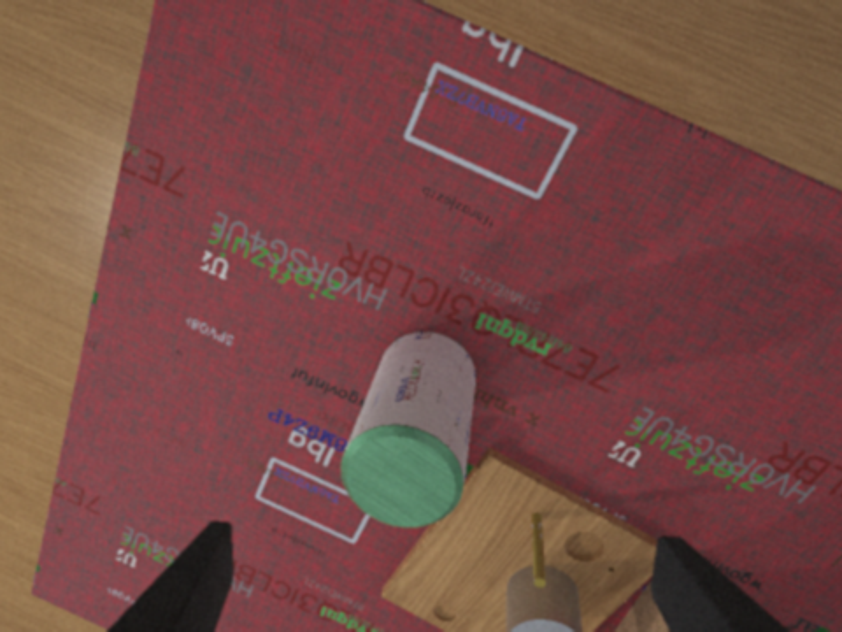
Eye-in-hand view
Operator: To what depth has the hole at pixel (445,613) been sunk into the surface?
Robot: 0.4 centimeters
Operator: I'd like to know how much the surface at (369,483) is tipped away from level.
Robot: 0 degrees
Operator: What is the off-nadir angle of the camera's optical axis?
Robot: 25 degrees
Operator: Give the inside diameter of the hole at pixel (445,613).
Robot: 1.8 centimeters
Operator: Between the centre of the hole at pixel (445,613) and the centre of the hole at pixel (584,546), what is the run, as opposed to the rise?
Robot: 13.1 centimeters
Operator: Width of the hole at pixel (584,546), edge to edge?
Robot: 2.8 centimeters
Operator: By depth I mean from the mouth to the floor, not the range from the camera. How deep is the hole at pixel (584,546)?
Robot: 0.7 centimeters
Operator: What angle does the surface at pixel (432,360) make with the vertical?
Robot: 0 degrees
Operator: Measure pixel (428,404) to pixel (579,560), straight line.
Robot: 21.9 centimeters
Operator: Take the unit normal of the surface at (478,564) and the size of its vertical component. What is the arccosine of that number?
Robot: 0 degrees
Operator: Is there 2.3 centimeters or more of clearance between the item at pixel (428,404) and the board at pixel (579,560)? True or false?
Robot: true
